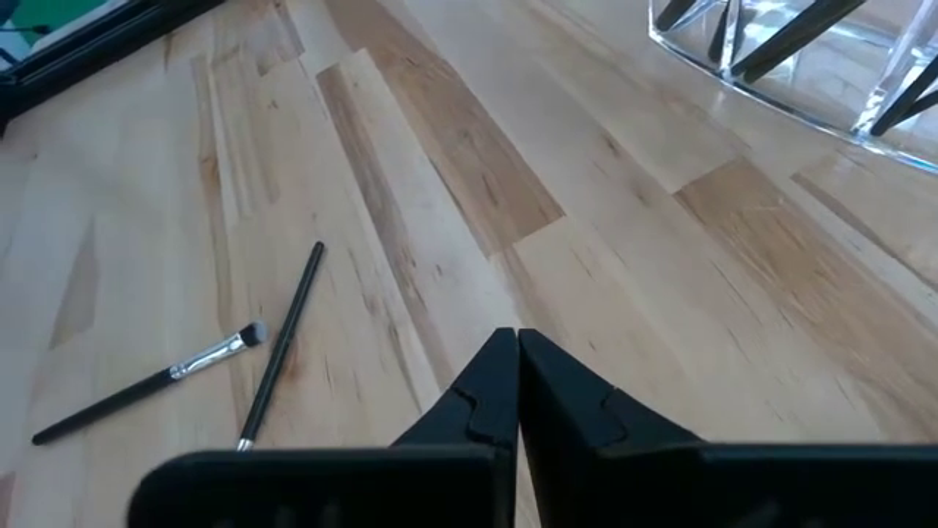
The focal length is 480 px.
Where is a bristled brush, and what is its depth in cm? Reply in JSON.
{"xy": [249, 338], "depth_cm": 23.9}
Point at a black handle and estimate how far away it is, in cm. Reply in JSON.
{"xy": [161, 380], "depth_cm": 24.2}
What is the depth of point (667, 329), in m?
0.19
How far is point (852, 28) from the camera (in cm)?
23.4
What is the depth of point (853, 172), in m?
0.20
